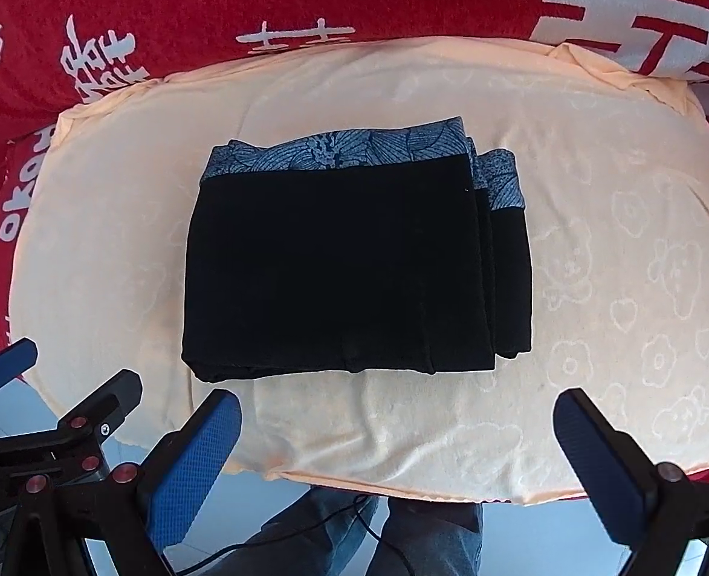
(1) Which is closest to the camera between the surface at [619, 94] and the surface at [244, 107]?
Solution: The surface at [619, 94]
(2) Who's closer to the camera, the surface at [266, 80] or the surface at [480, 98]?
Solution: The surface at [480, 98]
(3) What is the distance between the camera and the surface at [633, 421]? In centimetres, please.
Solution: 26.6 centimeters
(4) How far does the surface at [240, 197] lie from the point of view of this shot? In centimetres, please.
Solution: 30.8 centimeters
